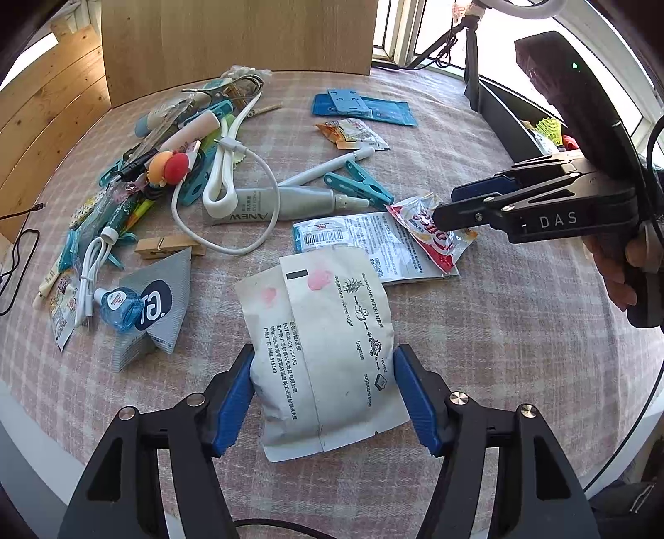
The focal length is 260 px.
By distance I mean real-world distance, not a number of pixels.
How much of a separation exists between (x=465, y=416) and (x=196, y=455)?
0.080 meters

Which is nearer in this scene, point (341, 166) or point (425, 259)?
point (425, 259)

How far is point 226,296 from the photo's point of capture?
15.1cm

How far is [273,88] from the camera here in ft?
0.907

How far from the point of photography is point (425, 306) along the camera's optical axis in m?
0.154

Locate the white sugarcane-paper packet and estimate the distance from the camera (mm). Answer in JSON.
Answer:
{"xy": [320, 324], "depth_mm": 108}

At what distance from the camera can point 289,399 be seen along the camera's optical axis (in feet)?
0.313

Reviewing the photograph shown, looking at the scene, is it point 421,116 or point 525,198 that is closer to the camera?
point 525,198

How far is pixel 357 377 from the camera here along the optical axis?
0.343 ft

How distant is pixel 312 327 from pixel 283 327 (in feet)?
0.040

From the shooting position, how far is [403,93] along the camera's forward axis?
0.950 ft

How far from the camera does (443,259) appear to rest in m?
0.161

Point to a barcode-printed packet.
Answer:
(357, 241)

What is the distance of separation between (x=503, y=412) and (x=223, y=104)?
0.279 meters

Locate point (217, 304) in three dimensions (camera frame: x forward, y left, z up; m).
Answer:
(0.148, 0.069, -0.014)

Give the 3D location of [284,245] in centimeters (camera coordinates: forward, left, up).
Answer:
(16.8, 2.9, 2.4)

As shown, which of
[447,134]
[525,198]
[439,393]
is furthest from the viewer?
[447,134]

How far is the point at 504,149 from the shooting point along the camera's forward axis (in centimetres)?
25.3

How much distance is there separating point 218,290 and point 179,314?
1.20 inches
